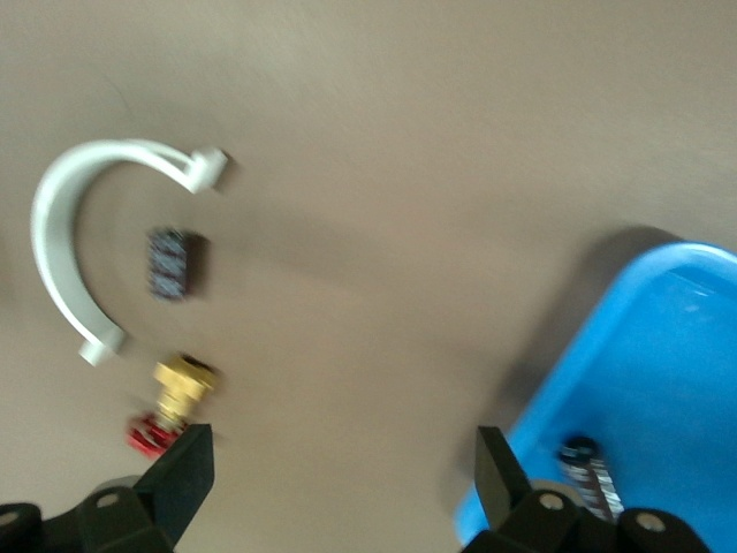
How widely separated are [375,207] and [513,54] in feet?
0.390

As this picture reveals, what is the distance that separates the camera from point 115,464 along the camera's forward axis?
16.08 inches

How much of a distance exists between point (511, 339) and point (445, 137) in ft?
0.458

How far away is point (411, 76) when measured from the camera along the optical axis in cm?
26.5

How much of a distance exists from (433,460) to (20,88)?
0.405 m

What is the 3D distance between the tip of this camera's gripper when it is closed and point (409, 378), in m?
0.166

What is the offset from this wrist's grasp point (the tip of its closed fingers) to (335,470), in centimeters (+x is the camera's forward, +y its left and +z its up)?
(19.9, 2.0, -9.2)

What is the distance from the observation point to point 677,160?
0.825 feet

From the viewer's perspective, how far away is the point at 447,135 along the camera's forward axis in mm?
271

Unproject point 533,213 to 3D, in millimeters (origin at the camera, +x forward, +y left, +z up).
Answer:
(275, -100, 42)

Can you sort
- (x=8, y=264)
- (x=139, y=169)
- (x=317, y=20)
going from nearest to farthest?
(x=317, y=20) < (x=139, y=169) < (x=8, y=264)

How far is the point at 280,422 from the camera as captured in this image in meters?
0.359

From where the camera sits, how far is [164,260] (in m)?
0.303

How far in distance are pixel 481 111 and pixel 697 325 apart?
0.187 metres

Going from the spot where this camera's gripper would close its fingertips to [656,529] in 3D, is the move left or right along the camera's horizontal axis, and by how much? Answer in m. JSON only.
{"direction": "right", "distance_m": 0.070}

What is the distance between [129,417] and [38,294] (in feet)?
0.419

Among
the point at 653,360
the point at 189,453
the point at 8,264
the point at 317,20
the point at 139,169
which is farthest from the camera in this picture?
the point at 8,264

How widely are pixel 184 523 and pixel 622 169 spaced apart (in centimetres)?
27.4

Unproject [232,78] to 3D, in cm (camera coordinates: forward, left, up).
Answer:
(28.4, 9.0, 13.0)

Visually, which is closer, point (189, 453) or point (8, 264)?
point (189, 453)

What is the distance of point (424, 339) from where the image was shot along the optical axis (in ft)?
1.030

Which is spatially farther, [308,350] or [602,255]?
[308,350]

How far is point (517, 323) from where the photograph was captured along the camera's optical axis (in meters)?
0.298

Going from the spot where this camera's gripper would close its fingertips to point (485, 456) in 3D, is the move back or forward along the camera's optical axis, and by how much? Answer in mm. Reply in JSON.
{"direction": "back", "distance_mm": 27}

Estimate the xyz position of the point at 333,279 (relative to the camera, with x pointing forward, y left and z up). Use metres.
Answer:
(0.313, 0.027, 0.001)

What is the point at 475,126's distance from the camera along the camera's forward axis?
0.874 feet

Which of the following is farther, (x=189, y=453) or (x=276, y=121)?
(x=276, y=121)
